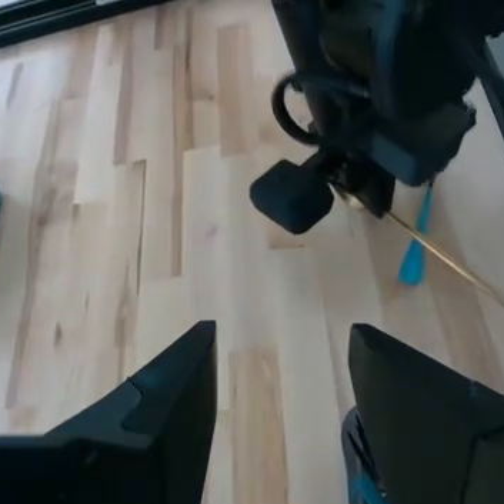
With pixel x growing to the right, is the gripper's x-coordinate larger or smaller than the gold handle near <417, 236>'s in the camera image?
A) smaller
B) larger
A

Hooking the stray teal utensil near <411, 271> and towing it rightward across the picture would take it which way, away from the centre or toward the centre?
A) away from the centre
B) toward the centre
A

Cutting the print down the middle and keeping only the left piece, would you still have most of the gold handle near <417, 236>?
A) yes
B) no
B

